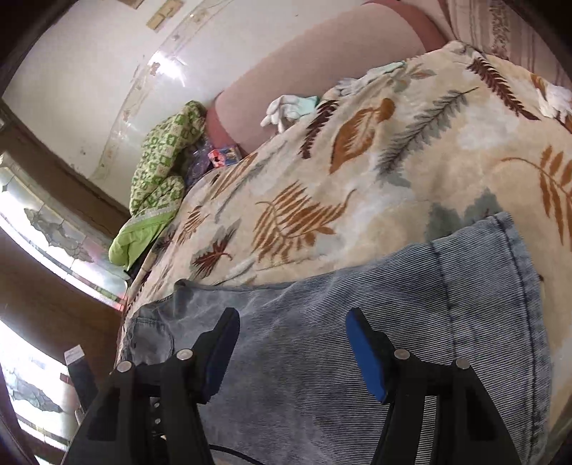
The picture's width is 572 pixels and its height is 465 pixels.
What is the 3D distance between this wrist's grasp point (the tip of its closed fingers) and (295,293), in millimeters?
52

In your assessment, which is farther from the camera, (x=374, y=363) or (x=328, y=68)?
(x=328, y=68)

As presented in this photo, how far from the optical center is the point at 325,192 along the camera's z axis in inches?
10.39

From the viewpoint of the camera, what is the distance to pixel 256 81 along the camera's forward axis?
18.61 inches

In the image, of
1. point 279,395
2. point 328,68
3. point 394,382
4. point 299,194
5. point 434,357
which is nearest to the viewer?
point 394,382

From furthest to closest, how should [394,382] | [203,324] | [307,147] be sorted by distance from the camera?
[307,147], [203,324], [394,382]

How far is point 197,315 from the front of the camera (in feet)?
0.90

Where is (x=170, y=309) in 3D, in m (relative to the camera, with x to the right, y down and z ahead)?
(-0.196, 0.093, 0.314)

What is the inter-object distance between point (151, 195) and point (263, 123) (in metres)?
0.46

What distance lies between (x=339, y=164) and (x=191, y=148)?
67.3 cm

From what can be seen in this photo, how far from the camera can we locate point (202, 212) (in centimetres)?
54.5

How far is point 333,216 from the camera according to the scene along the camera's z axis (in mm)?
232

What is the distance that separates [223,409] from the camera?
0.544ft

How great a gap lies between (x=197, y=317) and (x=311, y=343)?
0.18 metres

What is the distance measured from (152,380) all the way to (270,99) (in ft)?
2.06

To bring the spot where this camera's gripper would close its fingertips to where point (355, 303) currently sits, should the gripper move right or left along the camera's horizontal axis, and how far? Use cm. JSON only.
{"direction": "right", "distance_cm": 4.5}

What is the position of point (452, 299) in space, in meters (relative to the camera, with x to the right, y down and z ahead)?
(0.097, 0.028, 0.103)

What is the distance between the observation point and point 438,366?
0.07 m

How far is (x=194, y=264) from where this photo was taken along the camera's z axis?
15.96 inches

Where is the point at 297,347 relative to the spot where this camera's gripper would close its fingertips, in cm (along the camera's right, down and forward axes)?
(0.5, 3.6, 2.8)

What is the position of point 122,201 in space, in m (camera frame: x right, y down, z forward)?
(-1.064, -0.326, 1.068)

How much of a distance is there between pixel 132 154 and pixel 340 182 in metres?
1.22

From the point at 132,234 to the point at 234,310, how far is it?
75.7 centimetres

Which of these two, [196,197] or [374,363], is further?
[196,197]

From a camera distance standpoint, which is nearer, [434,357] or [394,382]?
[394,382]

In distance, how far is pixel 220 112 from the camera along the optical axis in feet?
1.81

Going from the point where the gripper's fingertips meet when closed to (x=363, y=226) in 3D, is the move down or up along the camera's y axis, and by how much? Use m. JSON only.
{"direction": "up", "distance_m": 0.058}
